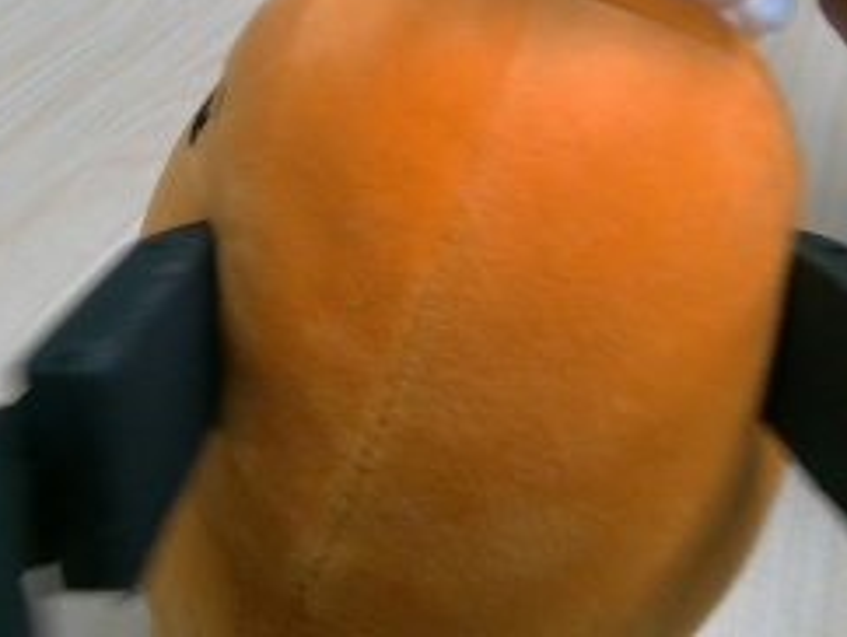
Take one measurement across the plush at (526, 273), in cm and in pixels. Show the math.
Actual span ~ 6.2 cm
Opposite edges: (218, 273), (785, 273)
Span in the image = 785 - 218 = 567 px
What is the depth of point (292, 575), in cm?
7.6
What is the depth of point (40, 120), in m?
0.255
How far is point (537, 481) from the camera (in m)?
0.073
